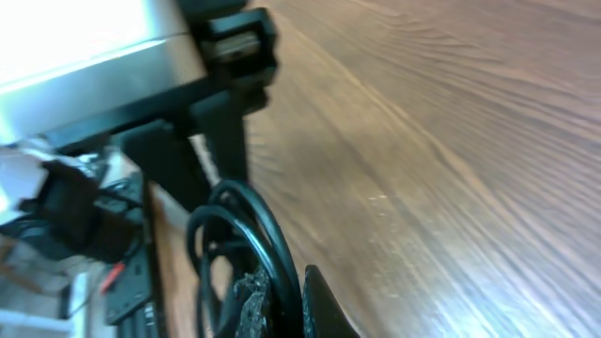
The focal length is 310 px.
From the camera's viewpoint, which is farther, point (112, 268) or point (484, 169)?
point (112, 268)

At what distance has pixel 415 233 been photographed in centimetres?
28.5

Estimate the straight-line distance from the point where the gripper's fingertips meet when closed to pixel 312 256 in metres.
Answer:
0.23

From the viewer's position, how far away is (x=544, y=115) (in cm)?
29.1

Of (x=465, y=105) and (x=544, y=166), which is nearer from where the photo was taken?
(x=544, y=166)

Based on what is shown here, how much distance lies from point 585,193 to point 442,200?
10.5cm

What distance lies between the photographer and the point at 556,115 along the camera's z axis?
0.29 meters

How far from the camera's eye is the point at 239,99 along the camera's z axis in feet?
0.40

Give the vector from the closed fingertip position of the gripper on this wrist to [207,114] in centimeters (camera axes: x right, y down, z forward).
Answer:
(-3.5, -5.6, 2.2)

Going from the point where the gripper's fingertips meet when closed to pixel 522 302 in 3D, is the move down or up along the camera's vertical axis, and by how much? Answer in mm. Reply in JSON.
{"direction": "down", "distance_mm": 66}

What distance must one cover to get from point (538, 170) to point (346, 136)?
0.643 feet

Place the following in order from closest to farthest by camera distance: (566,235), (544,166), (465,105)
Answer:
1. (566,235)
2. (544,166)
3. (465,105)

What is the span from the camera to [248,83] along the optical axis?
0.501 ft

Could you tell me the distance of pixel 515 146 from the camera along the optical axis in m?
0.29

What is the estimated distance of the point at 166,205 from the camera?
18.01 inches

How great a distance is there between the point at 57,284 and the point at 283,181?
6.566ft

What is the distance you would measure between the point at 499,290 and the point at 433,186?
0.10 metres

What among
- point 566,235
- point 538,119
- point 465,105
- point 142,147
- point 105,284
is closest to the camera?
point 142,147

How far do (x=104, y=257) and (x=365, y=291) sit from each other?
1.031 feet

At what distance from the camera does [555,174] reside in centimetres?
26.1

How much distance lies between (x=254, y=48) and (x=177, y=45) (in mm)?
75

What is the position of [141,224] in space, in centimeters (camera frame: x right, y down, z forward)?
(-21.6, 7.8, 41.6)

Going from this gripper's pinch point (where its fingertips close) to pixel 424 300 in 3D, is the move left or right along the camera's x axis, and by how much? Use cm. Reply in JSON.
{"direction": "right", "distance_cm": 10.6}

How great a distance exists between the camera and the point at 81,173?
0.34 m

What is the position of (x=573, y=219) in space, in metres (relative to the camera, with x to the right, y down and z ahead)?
(0.218, 0.041, 0.239)

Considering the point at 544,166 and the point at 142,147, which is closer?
the point at 142,147

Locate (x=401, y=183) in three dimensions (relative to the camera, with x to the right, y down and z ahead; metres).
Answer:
(0.108, 0.016, 0.318)
